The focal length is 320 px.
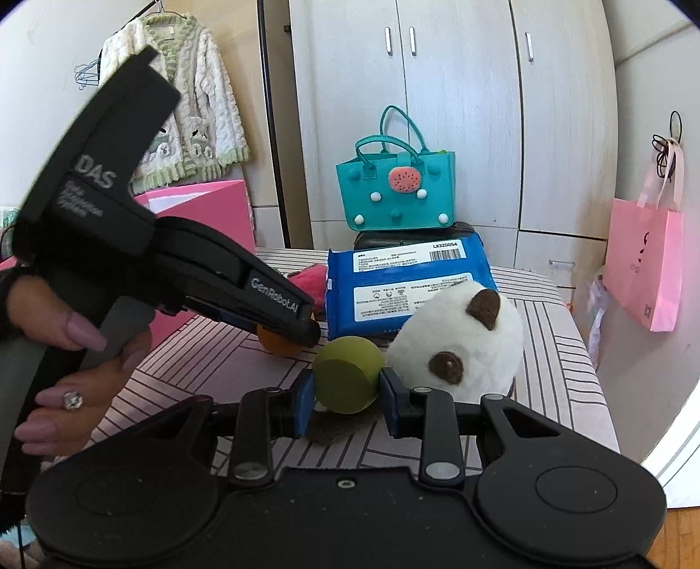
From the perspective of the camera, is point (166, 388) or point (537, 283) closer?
point (166, 388)

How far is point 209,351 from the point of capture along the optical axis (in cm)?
24.7

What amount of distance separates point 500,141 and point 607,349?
0.728 meters

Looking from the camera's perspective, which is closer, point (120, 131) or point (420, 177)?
point (120, 131)

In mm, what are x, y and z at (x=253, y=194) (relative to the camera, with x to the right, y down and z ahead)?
(-373, -449, 1235)

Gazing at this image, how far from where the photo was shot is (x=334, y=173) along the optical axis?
39.30 inches

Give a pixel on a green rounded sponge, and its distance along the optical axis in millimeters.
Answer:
(347, 375), 143 millimeters

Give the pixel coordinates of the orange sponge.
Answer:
[275, 343]

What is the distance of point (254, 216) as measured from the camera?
4.209 ft

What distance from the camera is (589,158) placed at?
2.362 ft

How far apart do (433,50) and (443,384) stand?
987mm

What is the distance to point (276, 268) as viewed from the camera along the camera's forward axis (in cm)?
38.6

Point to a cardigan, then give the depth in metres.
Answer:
[189,110], 0.866 metres

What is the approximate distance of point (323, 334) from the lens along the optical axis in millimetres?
256

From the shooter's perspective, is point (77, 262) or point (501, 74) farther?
point (501, 74)

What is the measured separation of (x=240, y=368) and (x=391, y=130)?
35.16 inches

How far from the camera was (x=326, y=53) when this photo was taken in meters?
0.797

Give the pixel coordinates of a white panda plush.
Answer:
(458,345)

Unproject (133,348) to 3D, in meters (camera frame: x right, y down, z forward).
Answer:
(-0.093, 0.019, 0.121)

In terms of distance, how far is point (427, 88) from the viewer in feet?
2.567

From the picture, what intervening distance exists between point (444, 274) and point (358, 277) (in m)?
0.065
